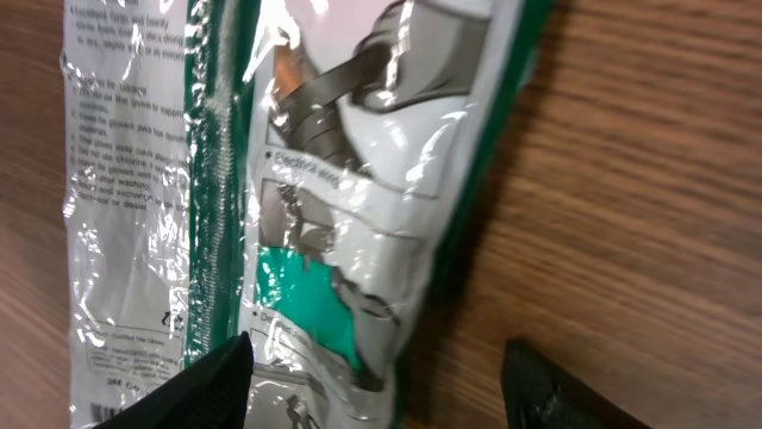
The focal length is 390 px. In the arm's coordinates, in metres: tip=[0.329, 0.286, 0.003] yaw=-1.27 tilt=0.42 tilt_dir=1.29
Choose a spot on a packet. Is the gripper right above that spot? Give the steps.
Packet: at (298, 179)
Going straight down, the gripper lands at: (376, 355)
Gap right in the picture: about -0.018 m
Gap up in the picture: about 0.043 m
Picture right, in the arm's axes = (cos(yaw), sin(yaw)) = (cos(-1.27), sin(-1.27)) = (0.296, -0.955)
Picture up, in the arm's axes = (-sin(yaw), cos(yaw)) = (0.955, 0.296)
Move = gap right * picture right + gap up * picture up = -0.018 * (0.296, -0.955) + 0.043 * (0.955, 0.296) = (0.036, 0.030) m
Target = tip + move = (0.329, 0.286) + (0.036, 0.030) = (0.365, 0.316) m
Length of the move = sqrt(0.036^2 + 0.030^2) = 0.047 m
Lined up (within 0.02 m)? 0.047 >= 0.02, so no
